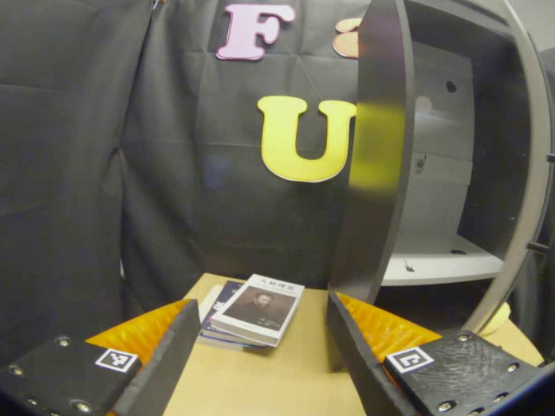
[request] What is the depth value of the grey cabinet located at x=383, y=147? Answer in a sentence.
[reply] The grey cabinet located at x=383, y=147 has a depth from the camera of 43.1cm.
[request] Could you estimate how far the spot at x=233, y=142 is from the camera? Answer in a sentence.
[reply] The camera is separated from the spot at x=233, y=142 by 86.0cm.
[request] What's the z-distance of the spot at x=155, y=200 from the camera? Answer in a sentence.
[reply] The spot at x=155, y=200 sits 91.0cm from the camera.
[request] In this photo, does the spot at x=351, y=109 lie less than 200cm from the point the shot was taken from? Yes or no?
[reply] Yes
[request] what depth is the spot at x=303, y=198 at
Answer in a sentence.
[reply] The spot at x=303, y=198 is at a depth of 88.8cm.
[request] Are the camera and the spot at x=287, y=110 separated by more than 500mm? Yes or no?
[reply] Yes
